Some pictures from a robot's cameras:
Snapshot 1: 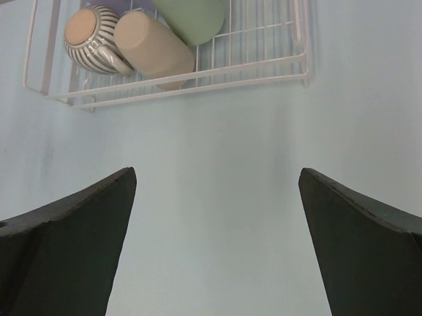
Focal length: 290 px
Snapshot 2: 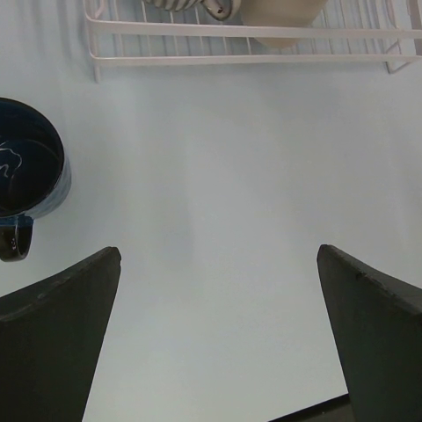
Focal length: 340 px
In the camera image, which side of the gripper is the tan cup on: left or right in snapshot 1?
left
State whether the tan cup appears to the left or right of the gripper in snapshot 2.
right
